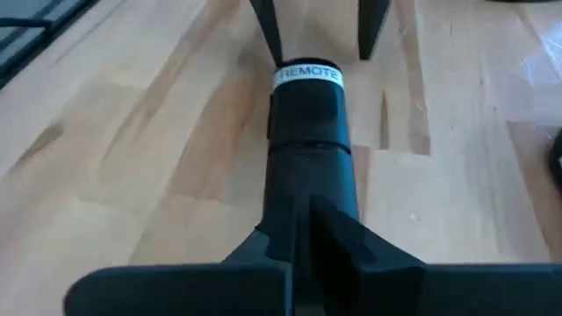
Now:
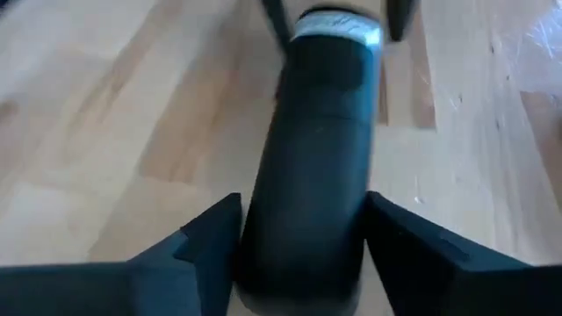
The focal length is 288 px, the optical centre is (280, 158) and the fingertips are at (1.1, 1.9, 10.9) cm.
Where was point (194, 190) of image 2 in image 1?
[218, 207]
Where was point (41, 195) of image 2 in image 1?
[87, 208]
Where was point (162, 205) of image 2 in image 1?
[191, 220]
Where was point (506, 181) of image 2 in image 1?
[492, 200]
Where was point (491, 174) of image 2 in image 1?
[479, 194]
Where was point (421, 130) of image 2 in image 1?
[417, 156]
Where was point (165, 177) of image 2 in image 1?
[192, 195]
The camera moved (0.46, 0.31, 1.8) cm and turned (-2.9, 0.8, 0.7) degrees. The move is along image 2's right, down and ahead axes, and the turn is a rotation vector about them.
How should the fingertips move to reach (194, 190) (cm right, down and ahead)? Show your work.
Same point in image 1: (218, 207)
Lens distortion: small
Corrected for the turn = (218, 207) rotated by (2.9, -0.8, -0.7) degrees = (215, 193)
Shift in x = 215 − 194 = 21 px
Pixels from centre = 215 − 280 = -65 px
Depth = (focal length × move right − pixels from centre × move ahead) ÷ shift = (288 × 0.46 − (-65) × 1.8) ÷ 21 = (132.48 − (-117)) ÷ 21 = 249.48 ÷ 21 = 11.9 cm
Right of the camera = (x − centre x) × depth ÷ focal length = (194 − 280) × 11.9 ÷ 288 = -3.6 cm
Down from the camera = (y − centre y) × depth ÷ focal length = (190 − 158) × 11.9 ÷ 288 = 1.3 cm
Offset = (right, down, depth) − fingertips = (-3.6, 1.3, 11.9) − (1.1, 1.9, 10.9) = (-4.7, -0.6, 1.0) cm
Between the fingers? maybe
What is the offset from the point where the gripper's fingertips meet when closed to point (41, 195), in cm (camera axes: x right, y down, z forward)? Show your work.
Same point in image 1: (87, 208)
Lens distortion: small
Corrected for the turn = (87, 208) rotated by (2.9, -0.8, -0.7) degrees = (83, 196)
Shift in x = 83 − 41 = 42 px
Pixels from centre = 83 − 280 = -197 px
Depth = (focal length × move right − pixels from centre × move ahead) ÷ shift = (288 × 0.46 − (-197) × 1.8) ÷ 42 = (132.48 − (-354.6)) ÷ 42 = 487.08 ÷ 42 = 11.6 cm
Right of the camera ≈ -9.8 cm
Down from the camera ≈ 1.5 cm
Offset = (right, down, depth) − fingertips = (-9.8, 1.5, 11.6) − (1.1, 1.9, 10.9) = (-10.9, -0.4, 0.7) cm
Between the fingers? no
